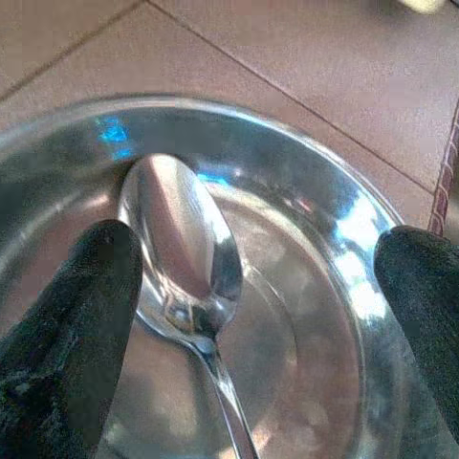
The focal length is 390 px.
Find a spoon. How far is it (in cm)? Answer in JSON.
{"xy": [190, 252], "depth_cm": 13.1}
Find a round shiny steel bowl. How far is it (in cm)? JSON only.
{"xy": [316, 349], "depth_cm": 15.4}
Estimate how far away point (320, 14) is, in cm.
24.7
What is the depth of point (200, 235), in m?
0.134
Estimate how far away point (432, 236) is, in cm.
9.1
